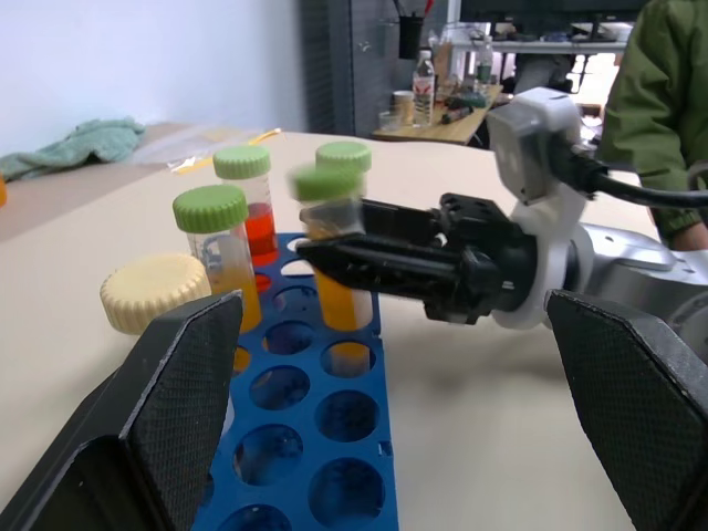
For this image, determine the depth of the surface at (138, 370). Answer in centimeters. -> 6.5 centimeters
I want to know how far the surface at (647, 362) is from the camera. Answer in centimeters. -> 6.7 centimeters
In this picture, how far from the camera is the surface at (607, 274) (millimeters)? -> 210 millimeters
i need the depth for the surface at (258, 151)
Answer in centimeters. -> 27.2 centimeters
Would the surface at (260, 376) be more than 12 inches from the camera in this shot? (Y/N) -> N
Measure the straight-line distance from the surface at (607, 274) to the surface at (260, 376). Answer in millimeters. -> 173 millimeters
